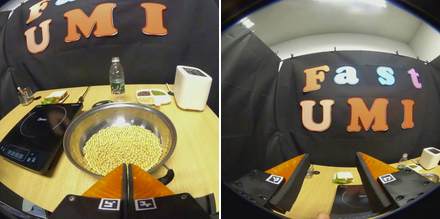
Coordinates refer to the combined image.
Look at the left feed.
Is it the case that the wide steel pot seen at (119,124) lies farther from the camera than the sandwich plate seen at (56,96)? No.
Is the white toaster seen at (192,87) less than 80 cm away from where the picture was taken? Yes.
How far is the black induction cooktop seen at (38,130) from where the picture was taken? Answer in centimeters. Approx. 34.0 cm.
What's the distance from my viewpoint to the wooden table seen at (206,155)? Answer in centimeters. Approx. 22.1 cm.
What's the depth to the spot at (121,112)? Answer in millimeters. Approx. 366 mm.
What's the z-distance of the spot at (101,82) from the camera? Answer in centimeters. Approx. 81.5 cm.
